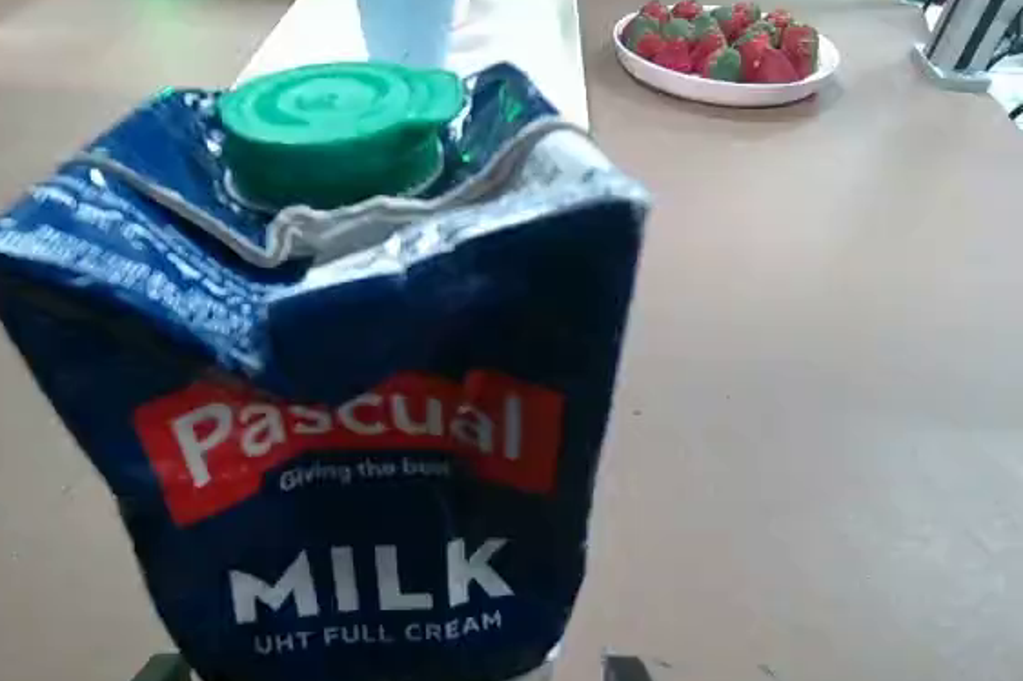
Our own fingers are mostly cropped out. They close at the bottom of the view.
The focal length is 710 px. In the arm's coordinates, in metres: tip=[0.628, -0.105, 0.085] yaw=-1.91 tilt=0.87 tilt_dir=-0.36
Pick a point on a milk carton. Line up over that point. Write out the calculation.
Milk carton: at (359, 450)
Where the gripper would land: (404, 663)
Gap right in the image ≈ -0.005 m
Gap up in the image ≈ -0.005 m, ignoring height (the point only appears above the landing spot because of the viewpoint)
Image right, in the arm's axes = (cos(yaw), sin(yaw)) = (cos(-1.91), sin(-1.91)) = (-0.333, -0.943)
Image up, in the arm's axes = (-sin(yaw), cos(yaw)) = (0.943, -0.333)
Move = gap right · image right + gap up · image up = -0.005 · (-0.333, -0.943) + (-0.005) · (0.943, -0.333) = (-0.003, 0.006) m
Target = tip + move = (0.628, -0.105) + (-0.003, 0.006) = (0.625, -0.099) m
Distance to move = √((-0.003)² + 0.006²) = 0.007 m
Lined up to begin with (within 0.02 m)? 0.007 < 0.02, so yes
